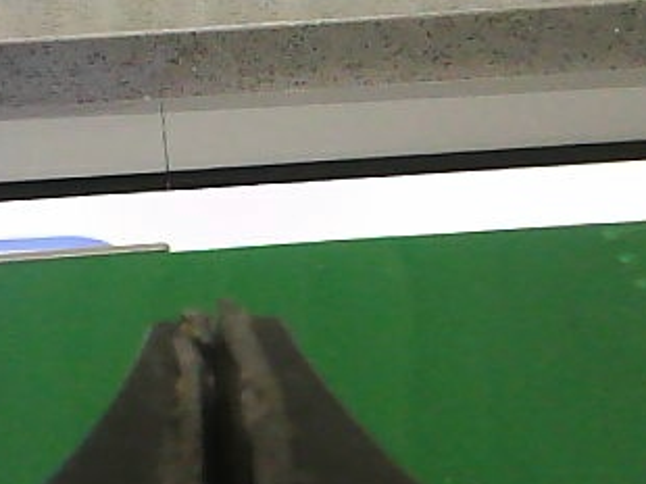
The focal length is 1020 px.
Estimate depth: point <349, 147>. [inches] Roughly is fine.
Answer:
23 in
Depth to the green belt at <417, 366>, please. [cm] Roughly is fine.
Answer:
32 cm
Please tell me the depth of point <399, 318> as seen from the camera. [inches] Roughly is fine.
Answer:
14 in
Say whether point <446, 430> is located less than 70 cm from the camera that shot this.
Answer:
yes
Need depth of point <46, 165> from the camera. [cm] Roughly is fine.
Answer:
58 cm
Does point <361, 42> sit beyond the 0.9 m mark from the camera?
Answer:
no
